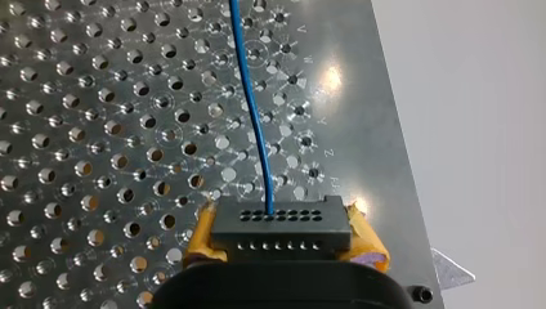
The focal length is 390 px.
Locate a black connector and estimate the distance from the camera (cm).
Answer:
[281,225], 11.9 cm

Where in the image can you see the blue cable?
(254,116)

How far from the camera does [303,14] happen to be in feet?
0.809

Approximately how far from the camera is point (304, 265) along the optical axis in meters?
0.086

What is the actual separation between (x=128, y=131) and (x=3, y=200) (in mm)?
77

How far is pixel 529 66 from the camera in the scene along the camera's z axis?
0.270 meters

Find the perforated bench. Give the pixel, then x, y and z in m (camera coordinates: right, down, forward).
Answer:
[97, 129], at (-0.103, -0.021, 0.226)

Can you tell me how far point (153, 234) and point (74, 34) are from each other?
0.417ft

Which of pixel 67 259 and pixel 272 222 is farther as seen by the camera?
pixel 67 259

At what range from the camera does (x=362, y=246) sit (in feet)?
0.385

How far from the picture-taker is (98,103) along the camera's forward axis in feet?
0.745

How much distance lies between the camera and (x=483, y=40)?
0.267 m

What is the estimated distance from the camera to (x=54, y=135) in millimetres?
223

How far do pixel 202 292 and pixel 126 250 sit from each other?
0.160 metres

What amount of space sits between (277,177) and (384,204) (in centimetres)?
6.9

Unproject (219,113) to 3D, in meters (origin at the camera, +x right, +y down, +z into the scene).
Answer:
(-0.033, -0.031, 0.235)

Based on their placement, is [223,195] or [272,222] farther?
[223,195]

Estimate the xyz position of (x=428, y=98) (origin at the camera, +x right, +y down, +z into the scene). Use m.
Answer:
(0.102, -0.044, 0.258)

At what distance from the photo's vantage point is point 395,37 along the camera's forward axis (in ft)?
0.847

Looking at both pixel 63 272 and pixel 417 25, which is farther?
pixel 417 25
